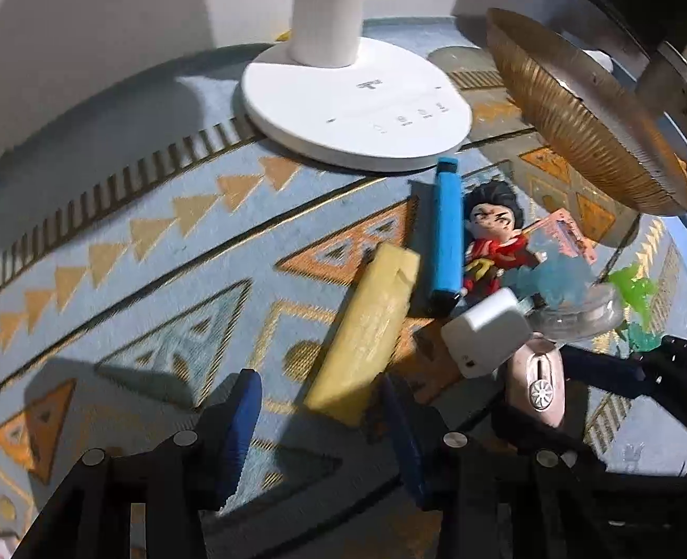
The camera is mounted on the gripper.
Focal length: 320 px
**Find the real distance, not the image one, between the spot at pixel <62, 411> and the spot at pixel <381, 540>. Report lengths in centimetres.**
~15.7 centimeters

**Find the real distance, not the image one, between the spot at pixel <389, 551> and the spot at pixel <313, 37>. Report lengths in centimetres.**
~28.5 centimeters

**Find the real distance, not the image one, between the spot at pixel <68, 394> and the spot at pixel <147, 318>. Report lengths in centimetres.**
~5.9 centimeters

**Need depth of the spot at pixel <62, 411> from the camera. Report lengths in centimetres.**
~9.8 centimeters

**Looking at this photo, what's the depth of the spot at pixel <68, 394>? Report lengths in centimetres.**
~10.2 centimeters

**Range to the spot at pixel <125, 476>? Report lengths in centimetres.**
~5.7 centimeters

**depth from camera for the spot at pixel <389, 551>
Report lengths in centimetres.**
~10.0 centimeters

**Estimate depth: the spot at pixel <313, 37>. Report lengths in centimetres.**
~16.8 centimeters

